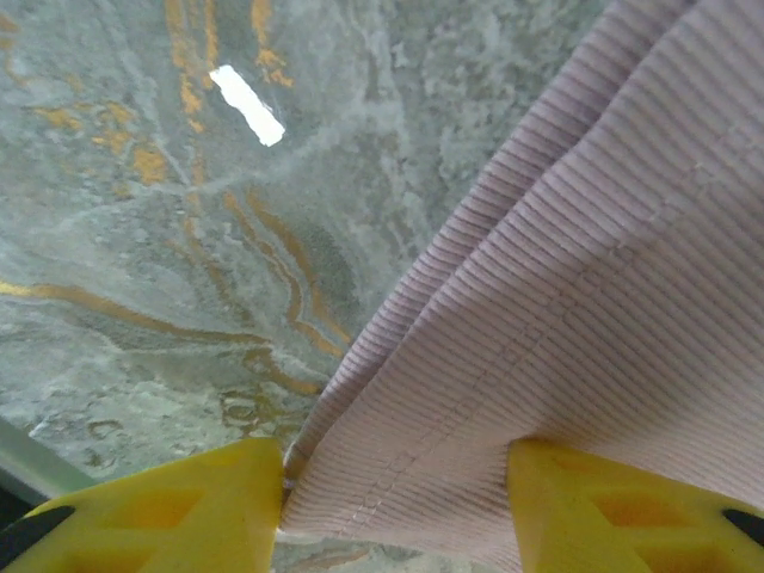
**For the TCP to reach the ribbed pink fabric near 581,307, what translation is needed in the TCP frame?
[A] 1.1 inches left, 1.5 inches up, 0.3 inches back
[B] 1.1 inches right, 1.5 inches up, 0.3 inches back
[C] 1.1 inches right, 1.5 inches down, 0.3 inches back
[D] 1.1 inches left, 1.5 inches down, 0.3 inches back**
B

